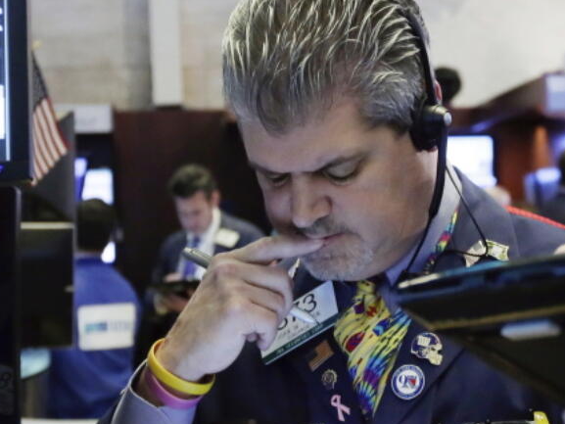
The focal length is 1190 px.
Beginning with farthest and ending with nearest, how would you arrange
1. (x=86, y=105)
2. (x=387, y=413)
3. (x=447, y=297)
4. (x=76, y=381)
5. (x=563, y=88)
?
(x=86, y=105), (x=563, y=88), (x=76, y=381), (x=387, y=413), (x=447, y=297)

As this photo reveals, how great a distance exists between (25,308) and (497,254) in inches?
86.3

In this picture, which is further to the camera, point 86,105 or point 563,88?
point 86,105

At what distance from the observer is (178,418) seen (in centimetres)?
159

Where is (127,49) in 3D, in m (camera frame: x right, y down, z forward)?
(-1.37, -1.44, 10.53)

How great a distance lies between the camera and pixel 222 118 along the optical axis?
10.1 metres

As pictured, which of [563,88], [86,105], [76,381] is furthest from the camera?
[86,105]

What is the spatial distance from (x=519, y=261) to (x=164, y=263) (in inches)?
259

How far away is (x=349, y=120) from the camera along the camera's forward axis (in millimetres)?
1605

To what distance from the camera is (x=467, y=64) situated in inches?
420

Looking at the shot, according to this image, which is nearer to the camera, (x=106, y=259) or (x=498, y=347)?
(x=498, y=347)

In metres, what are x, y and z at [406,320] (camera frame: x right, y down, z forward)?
(0.17, 0.15, 1.60)

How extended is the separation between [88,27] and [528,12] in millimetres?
3950

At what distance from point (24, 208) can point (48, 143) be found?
69 centimetres

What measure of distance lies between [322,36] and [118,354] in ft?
11.5

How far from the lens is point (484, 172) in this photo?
10.0 metres

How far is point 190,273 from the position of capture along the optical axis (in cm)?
672

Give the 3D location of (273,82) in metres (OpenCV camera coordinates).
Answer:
(-0.01, -0.17, 1.59)

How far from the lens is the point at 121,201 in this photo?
33.5 ft

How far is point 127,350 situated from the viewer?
16.4 feet

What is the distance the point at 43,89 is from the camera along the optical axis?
2.42 meters

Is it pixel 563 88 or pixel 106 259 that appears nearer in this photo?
pixel 106 259

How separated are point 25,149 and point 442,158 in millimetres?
593
